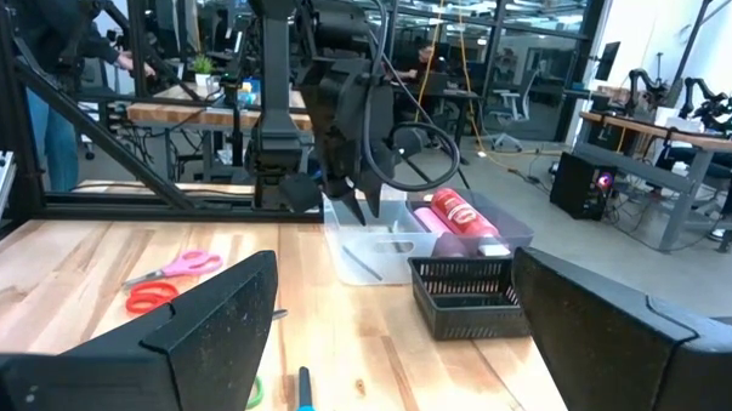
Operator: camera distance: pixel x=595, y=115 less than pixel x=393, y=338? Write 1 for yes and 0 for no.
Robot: 0
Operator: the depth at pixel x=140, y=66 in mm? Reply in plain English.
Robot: 1688 mm or so.
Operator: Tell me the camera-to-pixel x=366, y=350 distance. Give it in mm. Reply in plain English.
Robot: Depth: 420 mm.
